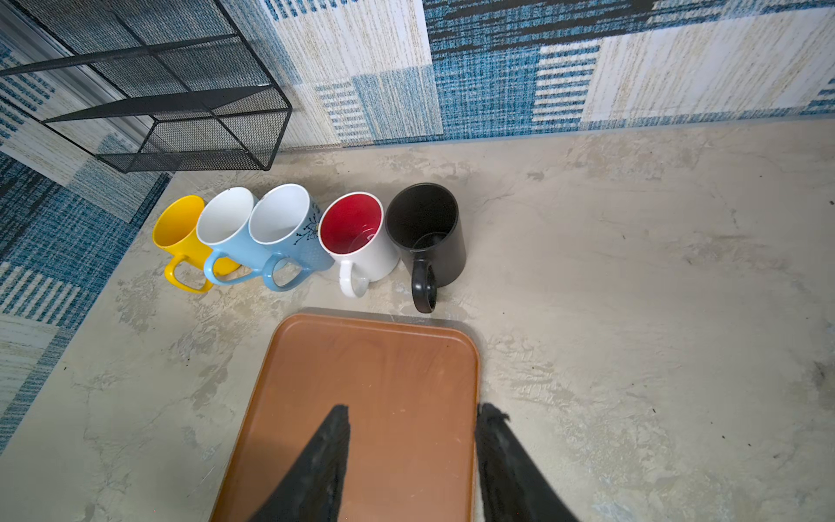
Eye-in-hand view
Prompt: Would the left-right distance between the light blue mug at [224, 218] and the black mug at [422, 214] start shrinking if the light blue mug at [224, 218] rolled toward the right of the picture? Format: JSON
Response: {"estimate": "yes"}

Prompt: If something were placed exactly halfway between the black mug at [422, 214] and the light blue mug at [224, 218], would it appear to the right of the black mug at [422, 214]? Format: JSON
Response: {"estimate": "no"}

